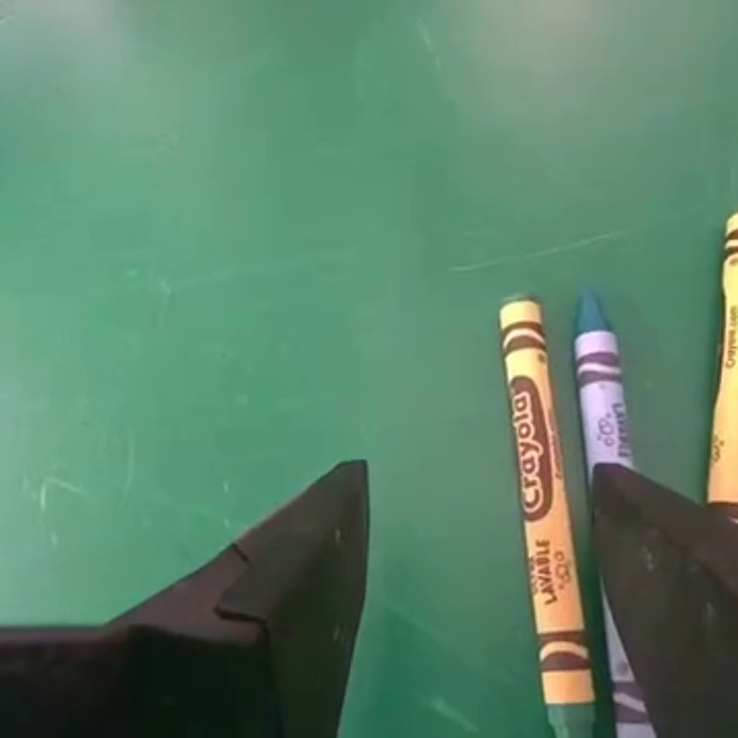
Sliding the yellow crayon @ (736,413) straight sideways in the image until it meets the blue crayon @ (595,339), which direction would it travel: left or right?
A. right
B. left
B
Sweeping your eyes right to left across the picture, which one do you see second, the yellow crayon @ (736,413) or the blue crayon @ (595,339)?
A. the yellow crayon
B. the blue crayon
B
